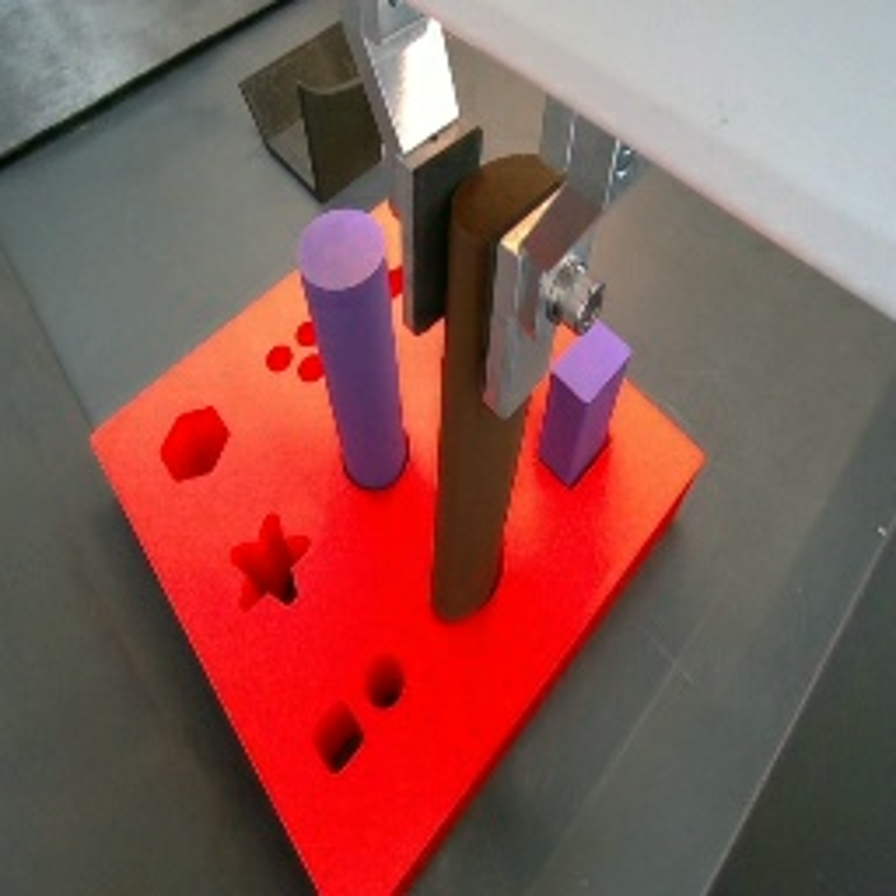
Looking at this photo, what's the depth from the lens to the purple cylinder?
The camera sees the purple cylinder at a depth of 7.8 inches.
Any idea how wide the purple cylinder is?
For the purple cylinder, the width is 1.1 inches.
